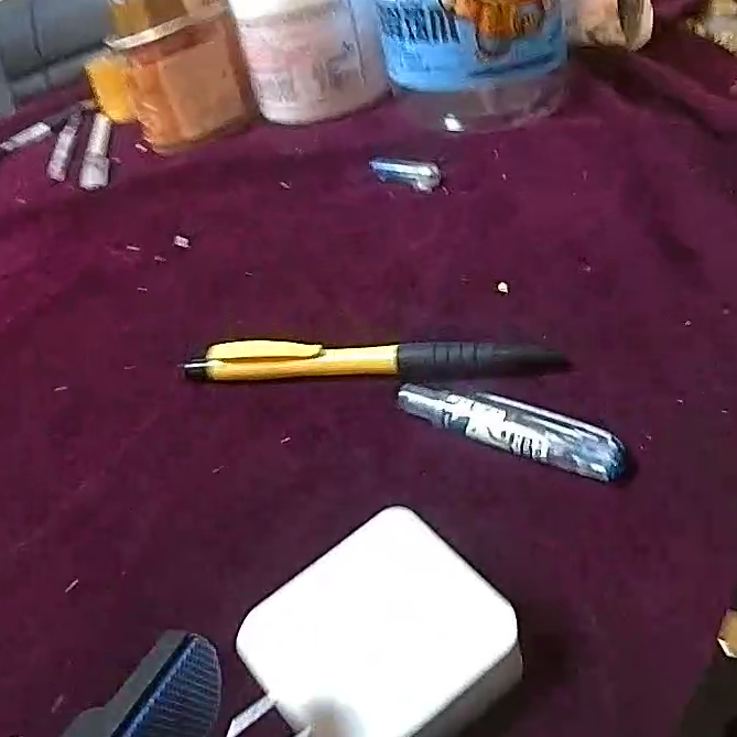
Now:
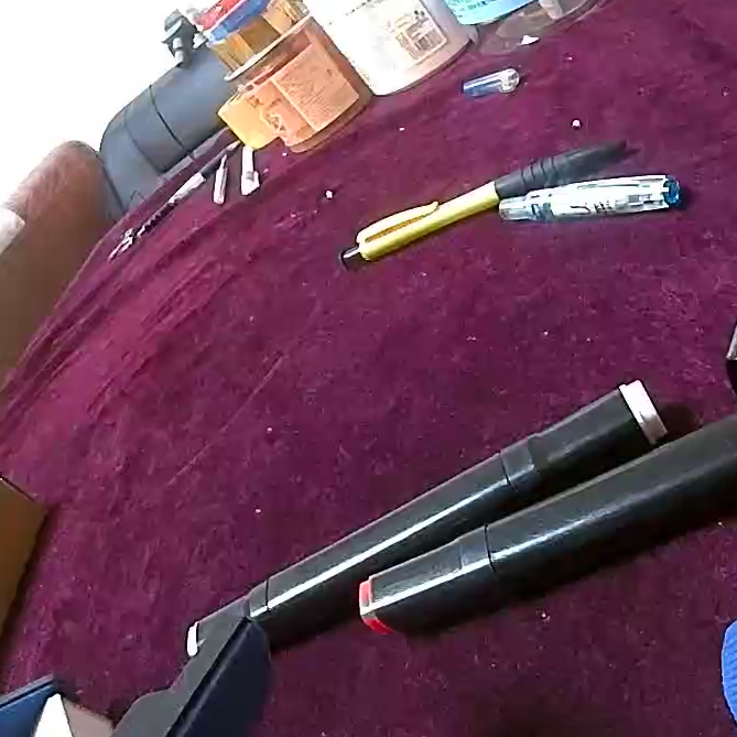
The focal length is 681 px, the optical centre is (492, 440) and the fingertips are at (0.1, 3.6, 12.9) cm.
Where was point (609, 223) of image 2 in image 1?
[531, 471]
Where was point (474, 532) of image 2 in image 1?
out of view
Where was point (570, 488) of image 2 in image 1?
out of view
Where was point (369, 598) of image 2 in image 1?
out of view
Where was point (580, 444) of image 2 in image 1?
out of view
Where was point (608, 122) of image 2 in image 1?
[540, 301]
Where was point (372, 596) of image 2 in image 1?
out of view
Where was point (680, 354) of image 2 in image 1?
[599, 699]
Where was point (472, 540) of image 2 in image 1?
out of view
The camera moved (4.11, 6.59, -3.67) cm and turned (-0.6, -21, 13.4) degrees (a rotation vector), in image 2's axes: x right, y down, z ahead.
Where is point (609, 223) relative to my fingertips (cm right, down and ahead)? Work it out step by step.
In image 1: (531, 471)
Lens distortion: small
Corrected for the turn = (531, 471) rotated by (0.6, 21, -13.4) degrees = (803, 424)
Parallax in y = 424 - 223 = 201 px
Pixels from centre = 424 - 440 = -16 px
Depth = (focal length * move down - pixels from centre * move ahead) / parallax = (681 * 6.59 - (-16) * (-3.67)) / 201 = (4487.79 - 58.72) / 201 = 4429.07 / 201 = 22.0 cm
Right of the camera ≈ 4.0 cm
Down from the camera ≈ -7.3 cm
From the fingertips = (right, down, depth) - fingertips = (4.0, -7.3, 22.0) - (0.1, 3.6, 12.9) = (3.9, -10.9, 9.1) cm
Between the fingers? no
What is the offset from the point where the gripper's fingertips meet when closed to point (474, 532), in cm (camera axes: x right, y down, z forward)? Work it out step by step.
In image 1: out of view, so can't triangulate
Depth ≈ 15.0 cm
Right of the camera = (x - centre x) * depth / focal length = (474 - 492) * 15.0 / 681 = -0.4 cm
Down from the camera = (y - centre y) * depth / focal length = (532 - 440) * 15.0 / 681 = 2.0 cm
From the fingertips = (right, down, depth) - fingertips = (-0.4, 2.0, 15.0) - (0.1, 3.6, 12.9) = (-0.5, -1.6, 2.1) cm
Between the fingers? no
